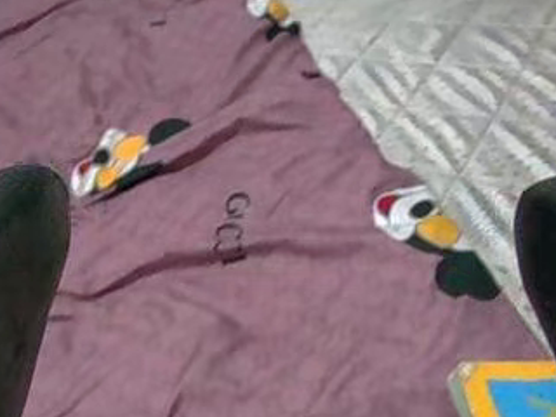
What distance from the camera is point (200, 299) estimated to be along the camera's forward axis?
563 mm

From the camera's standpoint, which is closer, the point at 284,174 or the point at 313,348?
the point at 313,348

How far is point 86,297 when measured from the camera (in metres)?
0.589

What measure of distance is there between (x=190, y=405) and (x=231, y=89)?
0.397 m

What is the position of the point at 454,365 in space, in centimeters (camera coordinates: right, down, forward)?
(11.4, 10.1, 47.2)

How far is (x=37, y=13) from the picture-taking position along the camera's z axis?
3.291 ft

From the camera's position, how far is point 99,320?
566mm

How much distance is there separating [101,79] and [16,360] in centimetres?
81.5

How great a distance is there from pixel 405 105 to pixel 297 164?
16.5 cm

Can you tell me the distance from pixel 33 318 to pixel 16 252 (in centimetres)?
1.2

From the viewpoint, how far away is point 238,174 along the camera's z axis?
66.0cm

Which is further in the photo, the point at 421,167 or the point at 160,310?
the point at 421,167

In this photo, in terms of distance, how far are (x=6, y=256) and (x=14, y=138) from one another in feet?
2.533

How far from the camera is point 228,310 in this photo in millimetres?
551

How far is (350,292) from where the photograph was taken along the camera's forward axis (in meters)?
0.540

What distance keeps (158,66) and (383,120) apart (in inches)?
11.46

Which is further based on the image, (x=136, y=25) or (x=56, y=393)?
(x=136, y=25)

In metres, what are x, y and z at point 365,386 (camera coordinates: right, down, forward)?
(0.057, 0.116, 0.474)

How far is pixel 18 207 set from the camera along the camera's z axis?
8.4 cm

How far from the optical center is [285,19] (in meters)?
0.899

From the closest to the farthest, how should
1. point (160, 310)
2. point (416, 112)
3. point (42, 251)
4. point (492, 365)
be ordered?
point (42, 251) → point (492, 365) → point (160, 310) → point (416, 112)

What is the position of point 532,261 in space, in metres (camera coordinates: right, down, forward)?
(0.035, 0.007, 0.100)

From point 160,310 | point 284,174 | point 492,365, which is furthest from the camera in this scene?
point 284,174
